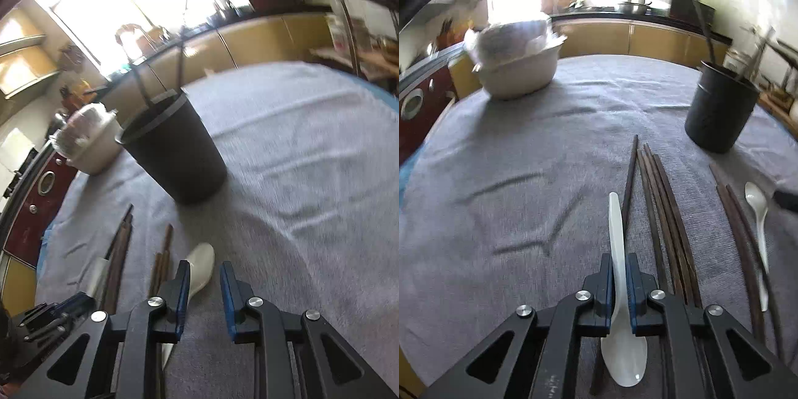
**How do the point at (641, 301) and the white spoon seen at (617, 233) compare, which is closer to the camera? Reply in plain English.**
Should be the point at (641, 301).

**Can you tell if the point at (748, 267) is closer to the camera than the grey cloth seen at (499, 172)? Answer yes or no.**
yes

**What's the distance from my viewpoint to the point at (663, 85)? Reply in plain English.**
Close to 31.7 centimetres.

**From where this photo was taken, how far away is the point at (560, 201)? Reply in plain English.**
That's 15.9 centimetres.

